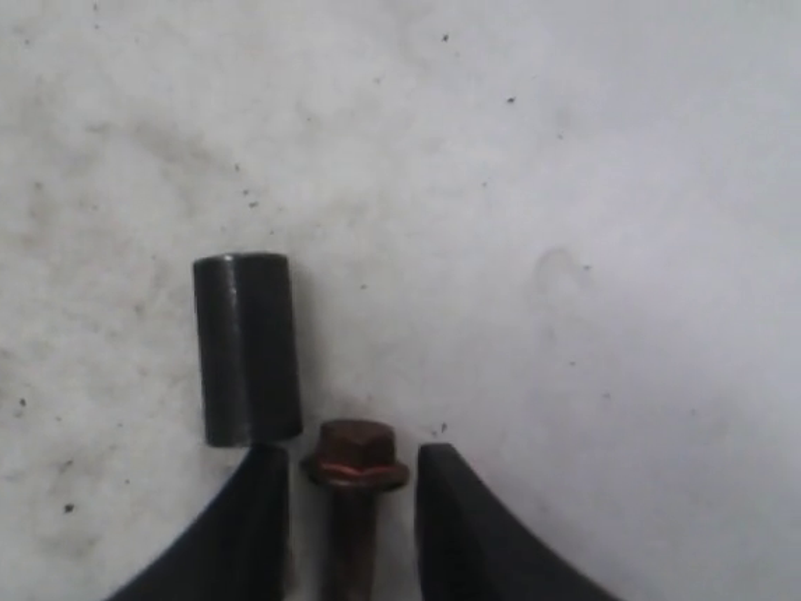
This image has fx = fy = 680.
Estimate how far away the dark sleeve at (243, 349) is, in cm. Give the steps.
Real size ≈ 1.7 cm
Edges: (200, 353), (295, 345)
Size in pixels = √((295 − 200)² + (353 − 345)²) = 95 px
Depth = focal length × real size ÷ size in pixels = 680 × 1.7 ÷ 95 = 12.2 cm
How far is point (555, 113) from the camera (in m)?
0.14
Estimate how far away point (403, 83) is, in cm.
14.0
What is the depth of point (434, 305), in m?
0.14
